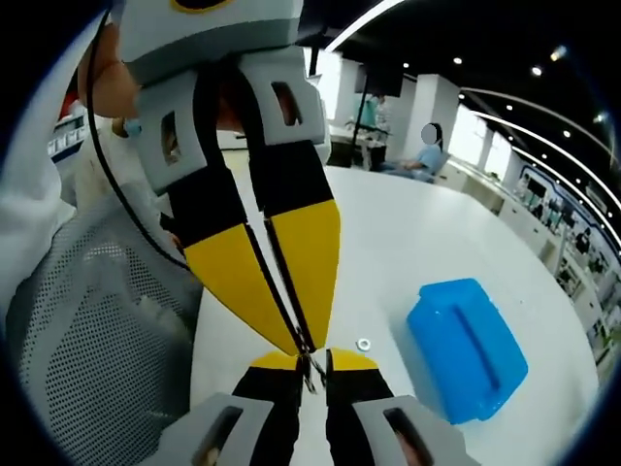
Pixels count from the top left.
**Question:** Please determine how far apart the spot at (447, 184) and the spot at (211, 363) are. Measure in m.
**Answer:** 3.524 m

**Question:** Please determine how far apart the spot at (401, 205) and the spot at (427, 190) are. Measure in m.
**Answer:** 0.310 m

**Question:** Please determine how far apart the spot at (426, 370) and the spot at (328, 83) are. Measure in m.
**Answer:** 4.505 m

